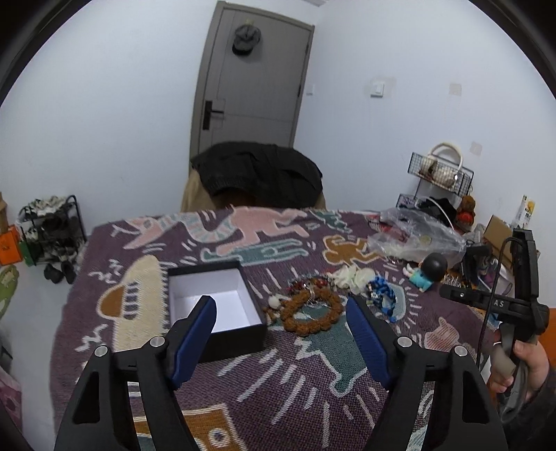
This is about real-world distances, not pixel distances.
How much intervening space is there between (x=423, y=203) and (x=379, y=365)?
810mm

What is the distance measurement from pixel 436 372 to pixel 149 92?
1.774m

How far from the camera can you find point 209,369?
0.204m

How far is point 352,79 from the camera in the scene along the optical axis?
1035mm

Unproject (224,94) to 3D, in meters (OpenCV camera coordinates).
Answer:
(-0.416, -1.097, 1.291)

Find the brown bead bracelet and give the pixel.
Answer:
(309, 312)

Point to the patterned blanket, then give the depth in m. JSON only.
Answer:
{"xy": [312, 374], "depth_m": 0.221}

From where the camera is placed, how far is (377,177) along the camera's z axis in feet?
3.468

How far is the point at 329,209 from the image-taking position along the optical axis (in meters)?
1.463

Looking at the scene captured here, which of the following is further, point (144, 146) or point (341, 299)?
point (144, 146)

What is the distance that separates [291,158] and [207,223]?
0.451 meters

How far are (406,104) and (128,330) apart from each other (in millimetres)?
1297

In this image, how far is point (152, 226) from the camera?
0.418 meters

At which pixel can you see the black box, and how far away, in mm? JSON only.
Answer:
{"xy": [236, 312], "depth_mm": 280}

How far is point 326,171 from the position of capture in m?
1.441

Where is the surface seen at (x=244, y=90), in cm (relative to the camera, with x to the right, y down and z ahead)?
(-27.3, -116.1, 133.2)

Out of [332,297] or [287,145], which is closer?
[332,297]

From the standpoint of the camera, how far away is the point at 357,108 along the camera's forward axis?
107.2 cm

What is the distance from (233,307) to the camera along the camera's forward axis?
28.6 cm

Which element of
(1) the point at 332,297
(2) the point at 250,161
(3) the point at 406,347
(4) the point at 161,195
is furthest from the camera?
(4) the point at 161,195
